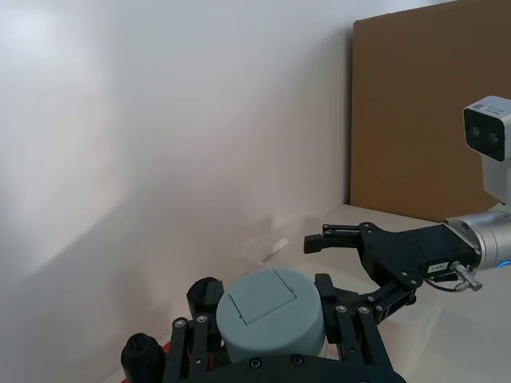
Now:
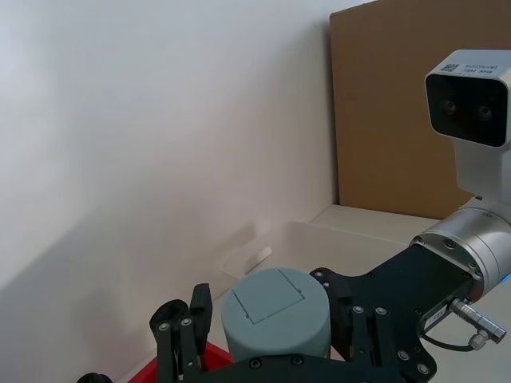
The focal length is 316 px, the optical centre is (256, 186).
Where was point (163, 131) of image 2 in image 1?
[198, 124]
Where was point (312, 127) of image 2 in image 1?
[329, 128]
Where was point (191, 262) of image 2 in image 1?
[213, 247]
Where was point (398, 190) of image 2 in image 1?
[408, 193]
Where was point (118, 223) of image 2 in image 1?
[154, 205]
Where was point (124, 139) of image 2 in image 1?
[164, 129]
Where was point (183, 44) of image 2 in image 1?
[221, 44]
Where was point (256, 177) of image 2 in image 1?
[276, 172]
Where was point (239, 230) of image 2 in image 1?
[258, 222]
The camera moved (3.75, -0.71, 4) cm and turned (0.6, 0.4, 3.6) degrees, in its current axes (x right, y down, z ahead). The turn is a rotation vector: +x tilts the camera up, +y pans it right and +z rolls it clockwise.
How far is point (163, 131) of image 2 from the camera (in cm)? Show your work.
Match in image 1: (198, 124)
Lens distortion: small
Corrected for the turn = (198, 124) rotated by (-0.6, -0.4, -3.6) degrees = (192, 131)
Parallax in x = 192 - 163 = 29 px
Pixels from centre = 192 - 256 = -64 px
Depth = (focal length * move right - pixels from centre * move ahead) / parallax = (316 * 3.75 - (-64) * 4) / 29 = (1185 - (-256)) / 29 = 1441 / 29 = 49.7 cm
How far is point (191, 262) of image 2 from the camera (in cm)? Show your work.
Match in image 1: (213, 247)
Lens distortion: small
Corrected for the turn = (213, 247) rotated by (-0.6, -0.4, -3.6) degrees = (215, 253)
Parallax in x = 215 - 191 = 24 px
Pixels from centre = 215 - 256 = -41 px
Depth = (focal length * move right - pixels from centre * move ahead) / parallax = (316 * 3.75 - (-41) * 4) / 24 = (1185 - (-164)) / 24 = 1349 / 24 = 56.2 cm
